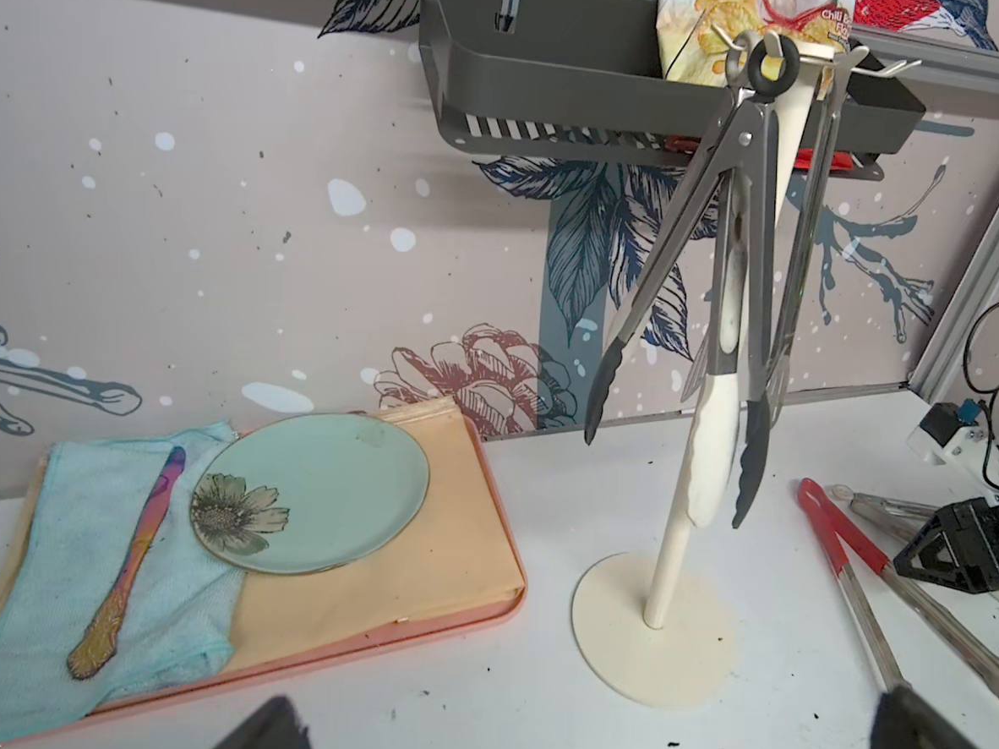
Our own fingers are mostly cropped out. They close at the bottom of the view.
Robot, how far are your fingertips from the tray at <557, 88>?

13.8 inches

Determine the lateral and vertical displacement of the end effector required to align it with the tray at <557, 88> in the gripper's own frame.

0.5 inches left and 3.5 inches up

